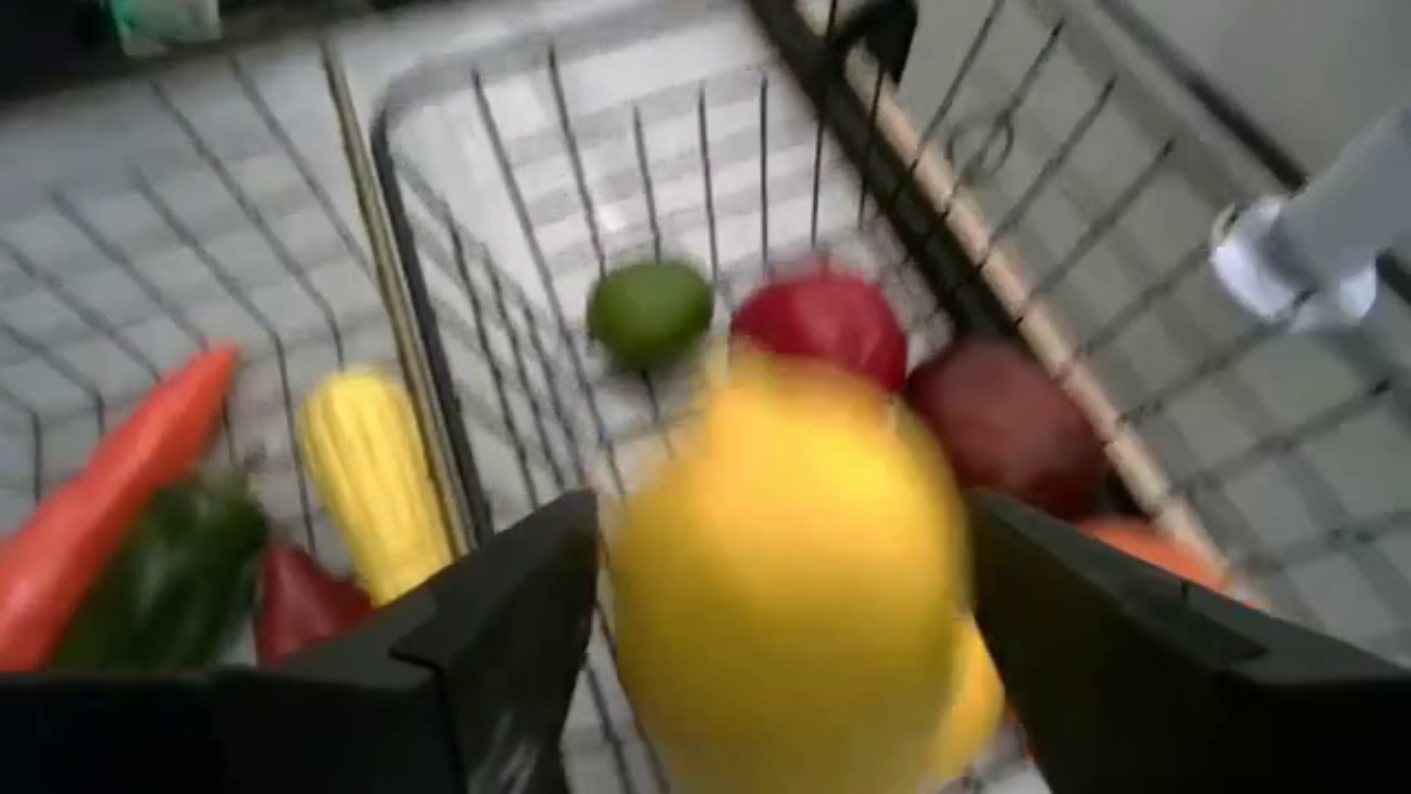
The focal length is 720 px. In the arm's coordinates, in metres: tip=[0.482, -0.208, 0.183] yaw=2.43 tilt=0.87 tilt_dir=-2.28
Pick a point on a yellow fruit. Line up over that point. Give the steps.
Yellow fruit: at (788, 578)
Going straight down, the gripper lands at: (774, 522)
Offset right in the picture ≈ -0.001 m
Offset up in the picture ≈ -0.016 m
Picture right, in the arm's axes = (cos(yaw), sin(yaw)) = (cos(2.43), sin(2.43)) = (-0.757, 0.653)
Picture up, in the arm's axes = (-sin(yaw), cos(yaw)) = (-0.653, -0.757)
Move = offset right × picture right + offset up × picture up = -0.001 × (-0.757, 0.653) + (-0.016) × (-0.653, -0.757) = (0.011, 0.011) m
Goal = tip + move = (0.482, -0.208) + (0.011, 0.011) = (0.493, -0.197) m
Distance to move = √(0.011² + 0.011²) = 0.016 m
Already lined up (within 0.02 m)? 0.016 < 0.02, so yes
